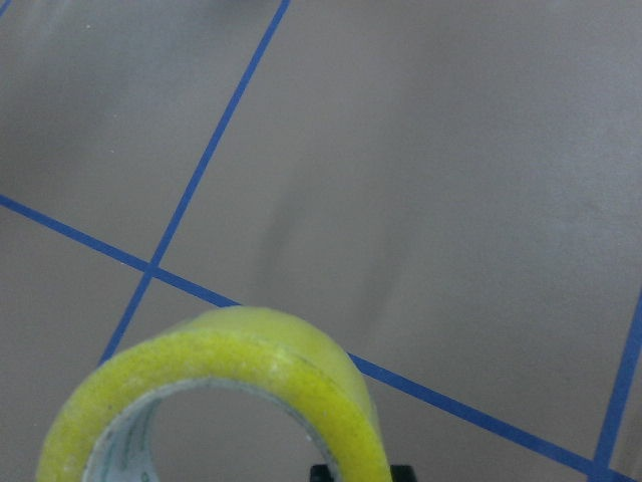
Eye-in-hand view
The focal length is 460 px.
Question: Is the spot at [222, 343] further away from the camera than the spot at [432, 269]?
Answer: No

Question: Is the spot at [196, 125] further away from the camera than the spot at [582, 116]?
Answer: Yes

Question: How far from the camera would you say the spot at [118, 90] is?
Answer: 52.3 cm

